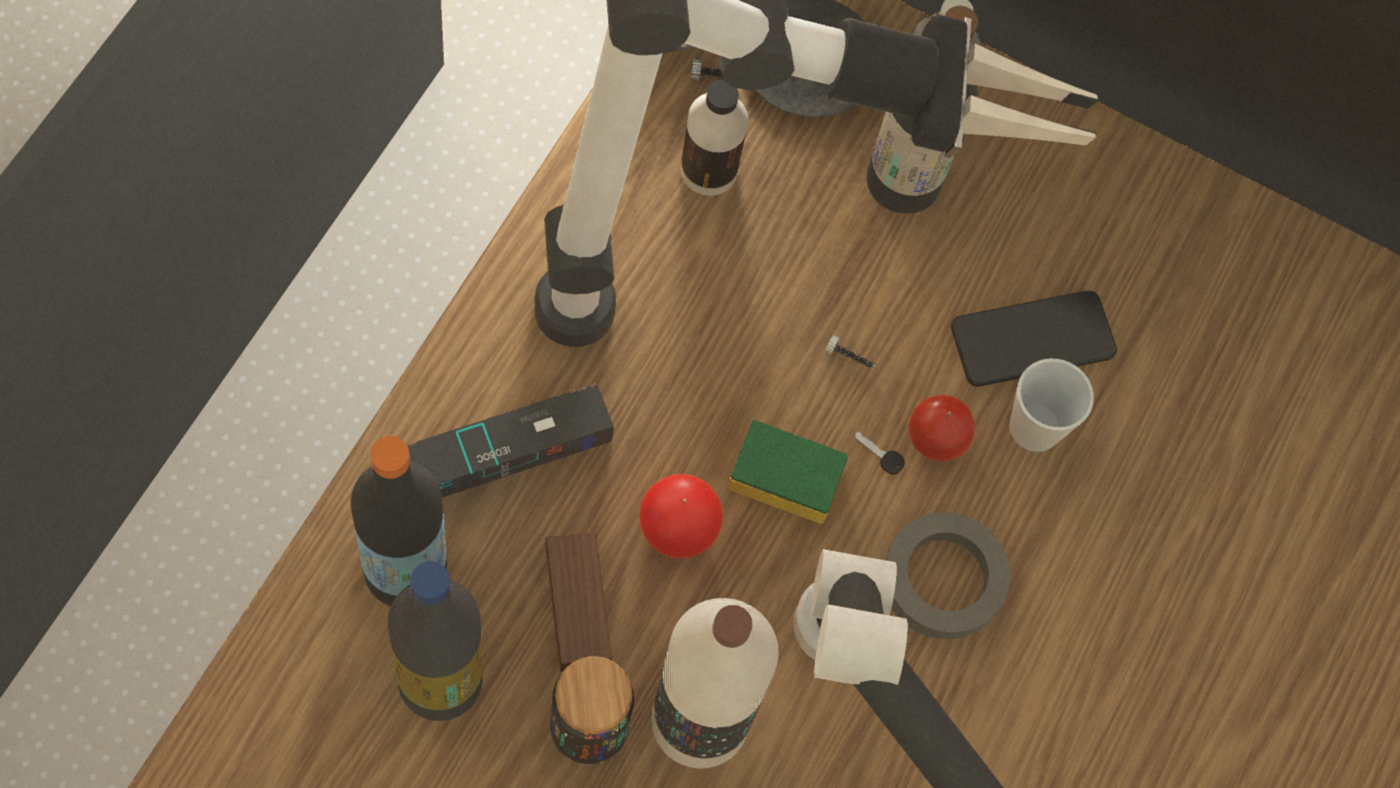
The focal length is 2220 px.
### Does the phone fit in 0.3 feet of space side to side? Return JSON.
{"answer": true}

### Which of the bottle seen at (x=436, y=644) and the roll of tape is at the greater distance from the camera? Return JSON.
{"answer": "roll of tape"}

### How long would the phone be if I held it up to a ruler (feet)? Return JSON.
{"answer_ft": 0.5}

